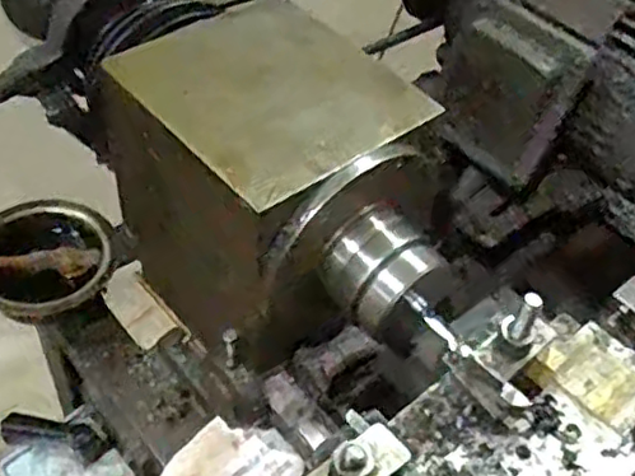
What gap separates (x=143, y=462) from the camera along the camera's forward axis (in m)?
0.670

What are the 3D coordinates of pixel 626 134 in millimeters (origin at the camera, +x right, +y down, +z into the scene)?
(263, -88, 665)

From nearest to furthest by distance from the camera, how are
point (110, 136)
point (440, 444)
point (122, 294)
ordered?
point (440, 444)
point (110, 136)
point (122, 294)

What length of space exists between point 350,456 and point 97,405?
380 millimetres

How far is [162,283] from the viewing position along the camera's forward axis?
2.359 ft

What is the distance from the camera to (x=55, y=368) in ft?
2.382

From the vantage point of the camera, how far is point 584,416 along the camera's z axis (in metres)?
0.473

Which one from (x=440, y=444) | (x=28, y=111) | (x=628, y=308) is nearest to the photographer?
(x=440, y=444)

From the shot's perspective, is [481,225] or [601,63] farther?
[481,225]

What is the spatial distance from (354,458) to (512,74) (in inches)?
21.76

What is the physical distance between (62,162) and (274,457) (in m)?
0.904

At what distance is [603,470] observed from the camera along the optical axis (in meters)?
0.446

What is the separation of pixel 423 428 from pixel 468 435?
0.027m

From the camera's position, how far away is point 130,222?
698 millimetres

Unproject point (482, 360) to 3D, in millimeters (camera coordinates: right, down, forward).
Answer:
(96, 71, 450)

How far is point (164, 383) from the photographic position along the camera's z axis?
68.9cm

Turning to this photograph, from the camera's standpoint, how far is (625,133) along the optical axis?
66.7 cm

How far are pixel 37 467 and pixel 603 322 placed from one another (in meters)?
0.486

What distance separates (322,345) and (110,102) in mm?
257

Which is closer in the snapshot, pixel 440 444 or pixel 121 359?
pixel 440 444

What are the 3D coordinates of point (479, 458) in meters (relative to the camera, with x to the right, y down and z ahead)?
(0.093, 0.127, 0.446)

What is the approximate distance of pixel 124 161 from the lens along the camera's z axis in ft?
2.155
